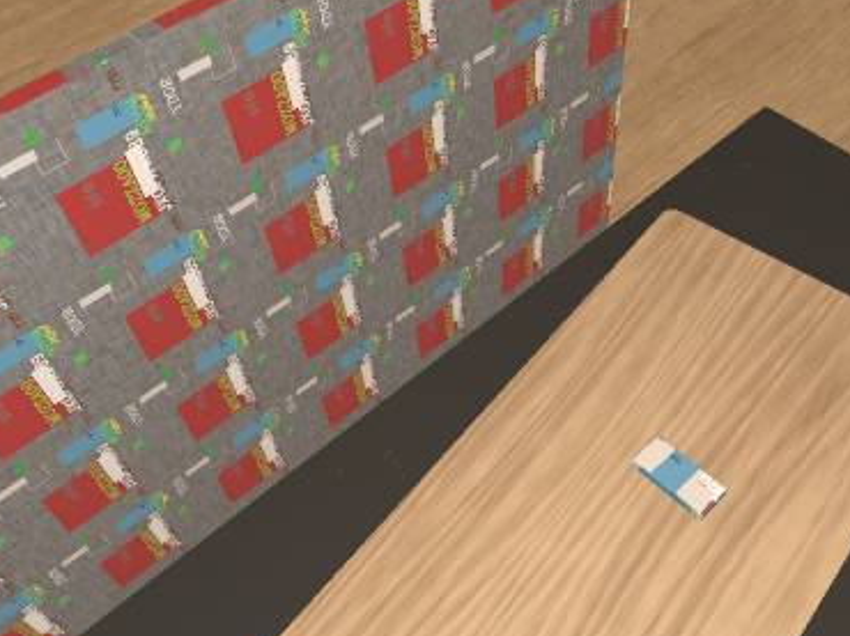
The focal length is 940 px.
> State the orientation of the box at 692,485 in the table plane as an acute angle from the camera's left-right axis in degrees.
48
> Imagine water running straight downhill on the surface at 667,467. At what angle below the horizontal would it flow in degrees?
1
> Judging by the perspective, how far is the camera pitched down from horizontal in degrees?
52
